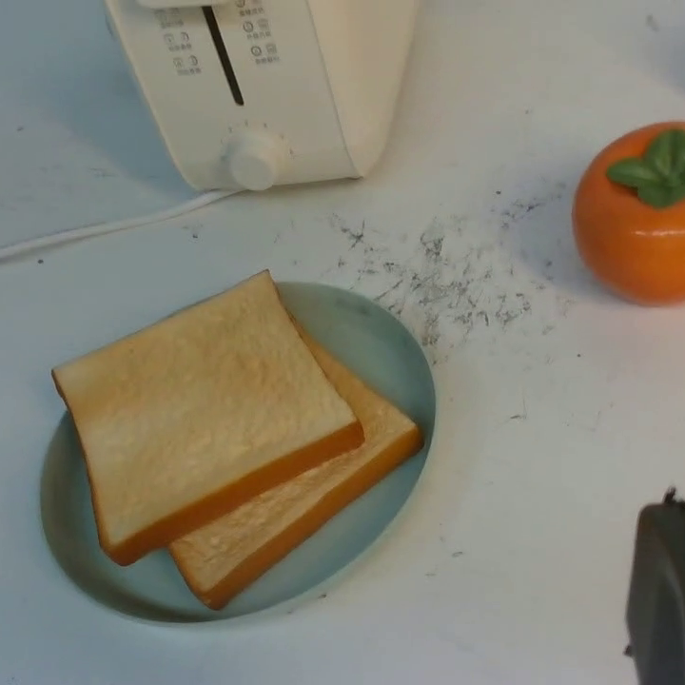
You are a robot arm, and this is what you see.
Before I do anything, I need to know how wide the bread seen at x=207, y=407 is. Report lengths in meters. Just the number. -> 0.11
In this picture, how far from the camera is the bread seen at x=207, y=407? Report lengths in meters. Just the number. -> 0.38
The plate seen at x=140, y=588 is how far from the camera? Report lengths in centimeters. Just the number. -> 36
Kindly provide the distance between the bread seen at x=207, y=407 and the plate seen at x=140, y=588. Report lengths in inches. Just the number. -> 3
